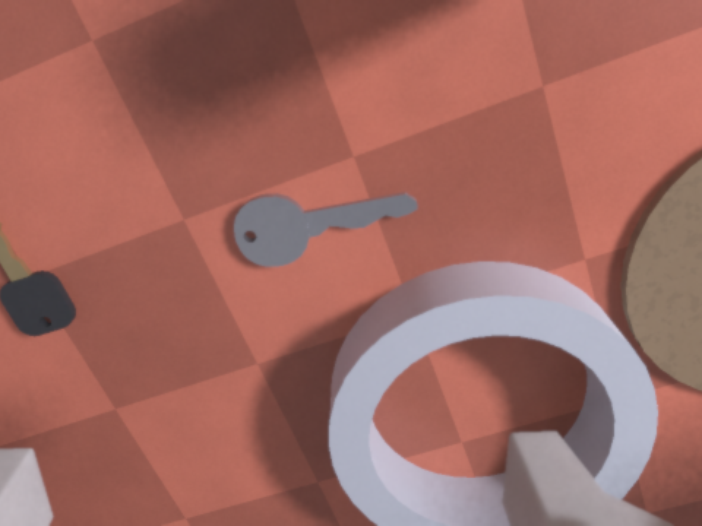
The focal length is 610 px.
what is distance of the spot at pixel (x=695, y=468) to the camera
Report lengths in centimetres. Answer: Depth: 22.6 cm.
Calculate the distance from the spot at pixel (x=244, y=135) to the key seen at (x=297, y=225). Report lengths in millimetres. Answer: My estimate is 31 mm.
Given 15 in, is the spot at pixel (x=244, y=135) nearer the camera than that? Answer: Yes
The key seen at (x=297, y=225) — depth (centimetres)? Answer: Approximately 18.5 cm.
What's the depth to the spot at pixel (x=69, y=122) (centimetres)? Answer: The camera is 17.5 cm from the spot at pixel (x=69, y=122).
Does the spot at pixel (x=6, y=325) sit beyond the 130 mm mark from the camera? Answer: Yes
